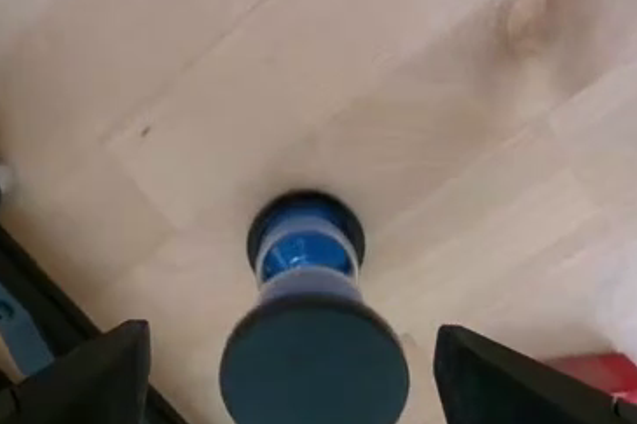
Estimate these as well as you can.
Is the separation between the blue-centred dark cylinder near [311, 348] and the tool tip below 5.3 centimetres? yep
